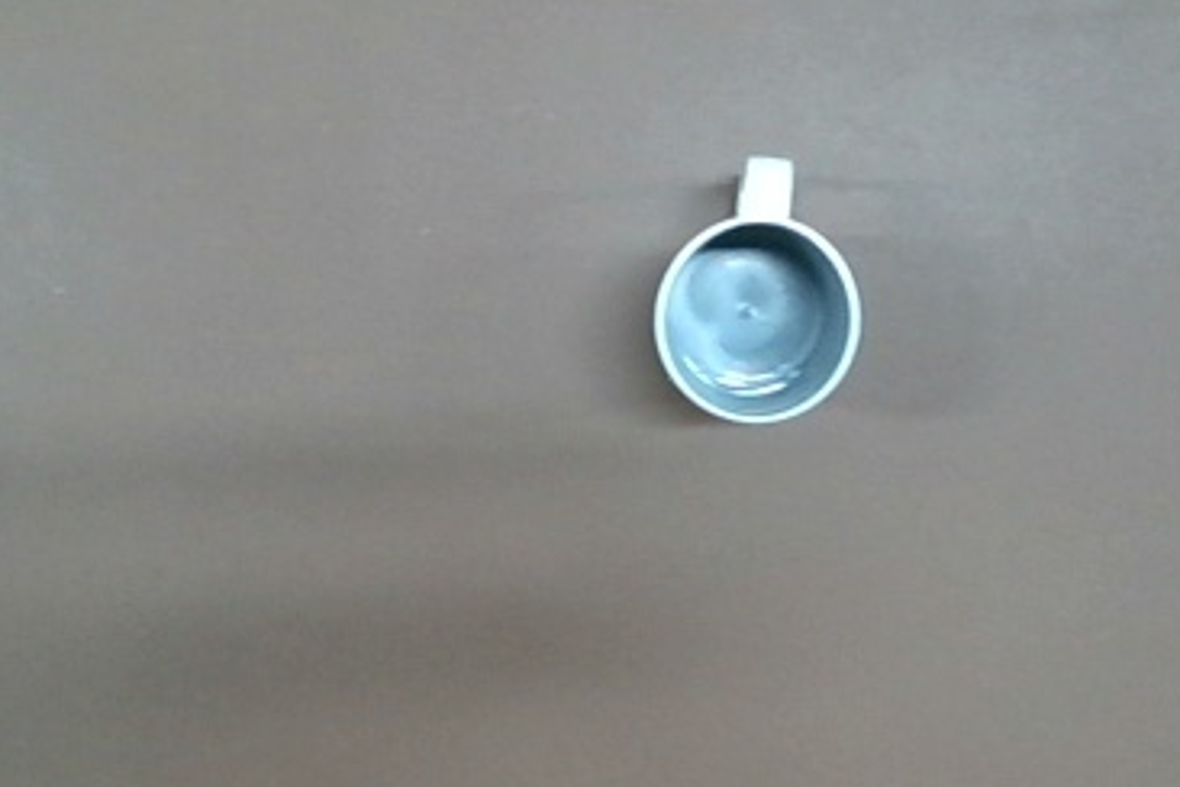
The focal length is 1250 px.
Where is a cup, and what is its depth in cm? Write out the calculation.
Location: (756, 308)
Edge pixels: (696, 401), (821, 236)
Apparent span = √((821 − 696)² + (401 − 236)²) = 207 px
True span ≈ 9.5 cm
Depth = focal length × true span ÷ apparent span = 1250 × 9.5 ÷ 207 = 57.4 cm
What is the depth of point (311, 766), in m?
0.653
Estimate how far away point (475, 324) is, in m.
0.616
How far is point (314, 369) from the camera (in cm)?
62.2
